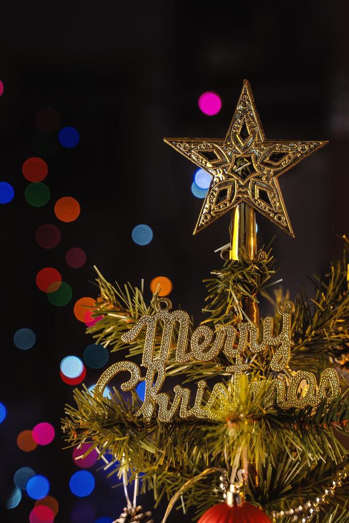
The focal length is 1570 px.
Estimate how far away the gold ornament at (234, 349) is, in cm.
130.8
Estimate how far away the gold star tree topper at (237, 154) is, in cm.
135.2
